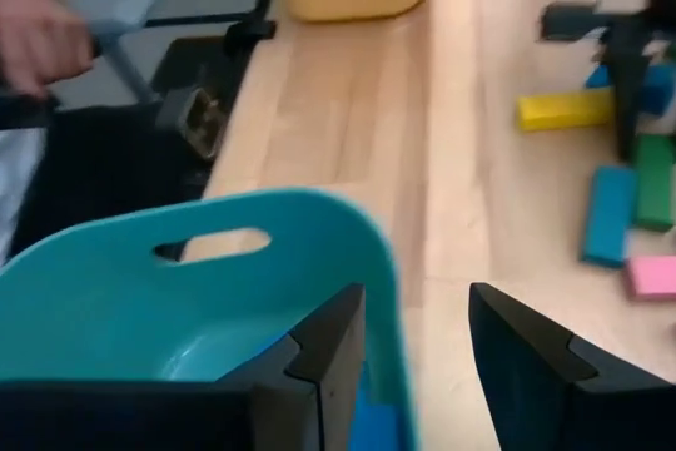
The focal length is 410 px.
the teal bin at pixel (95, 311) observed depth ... 21 centimeters
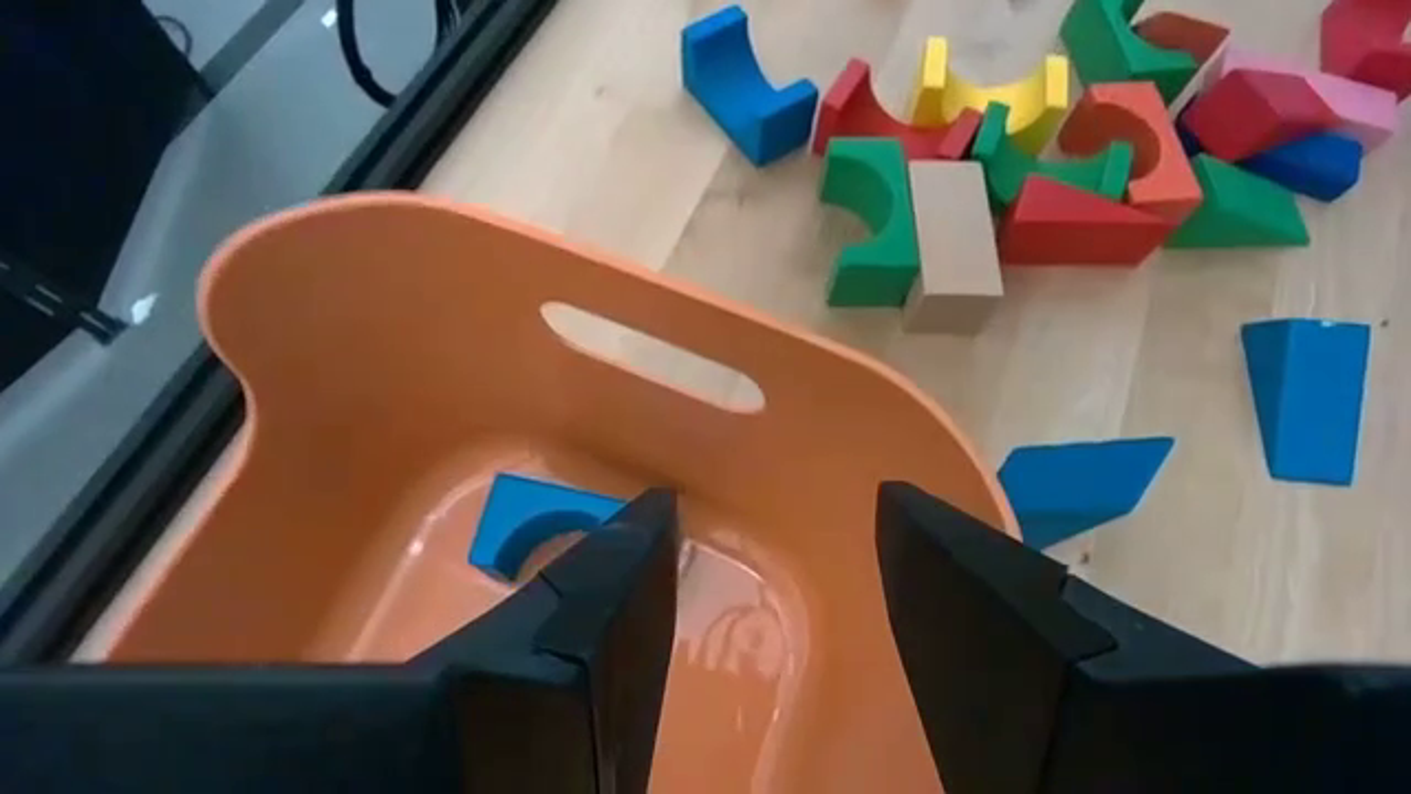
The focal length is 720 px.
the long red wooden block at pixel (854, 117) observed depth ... 30 centimeters
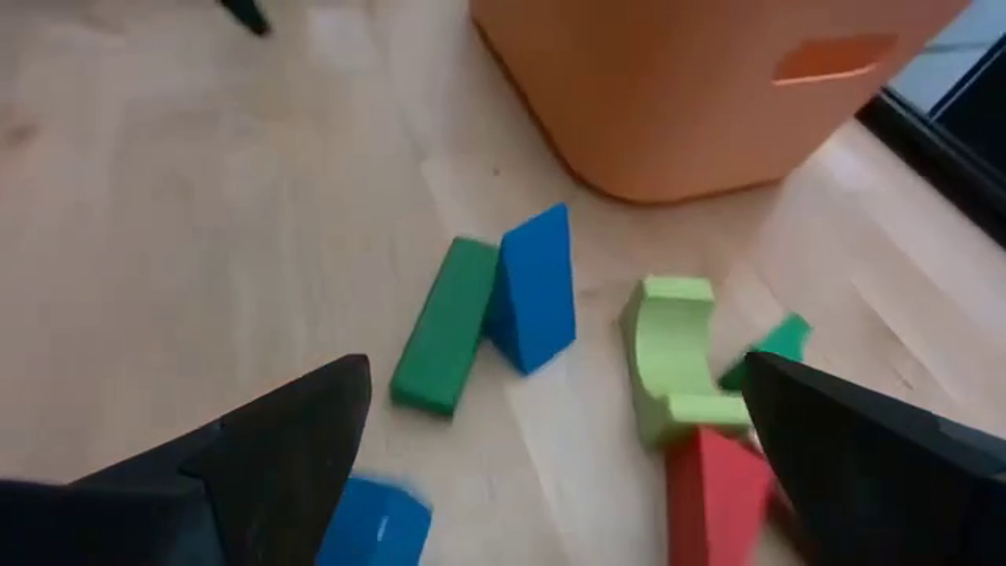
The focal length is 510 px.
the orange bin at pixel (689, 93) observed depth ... 21 centimeters
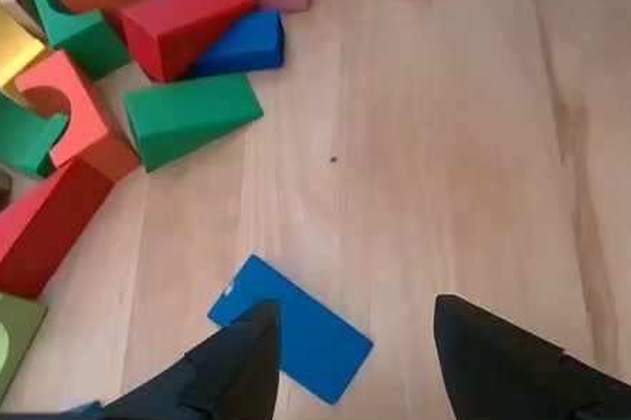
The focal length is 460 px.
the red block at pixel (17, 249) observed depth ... 19 centimeters
